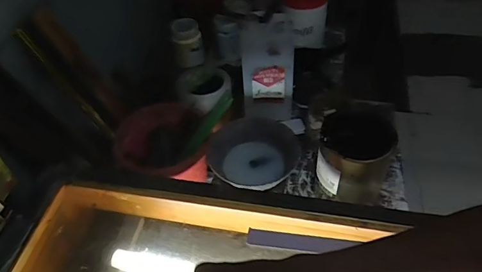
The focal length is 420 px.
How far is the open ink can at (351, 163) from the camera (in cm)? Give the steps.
Endpoints: (357, 111), (357, 204)
True size ≈ 14.9 cm
Size in the image = 204 - 111 = 93 px
Distance from the camera = focal length * true size / size in the image = 420 * 14.9 / 93 = 67.3 cm
